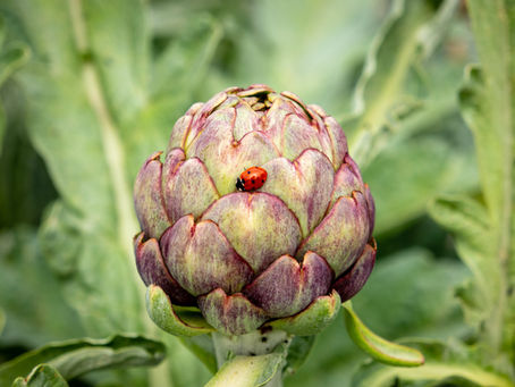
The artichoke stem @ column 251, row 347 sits 10.2 inches from the camera.
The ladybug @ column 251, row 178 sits 9.2 inches from the camera.
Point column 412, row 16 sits 14.4 inches from the camera.
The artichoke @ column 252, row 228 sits 9.2 inches from the camera.
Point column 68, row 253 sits 13.2 inches from the camera.
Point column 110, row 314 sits 13.1 inches from the camera.
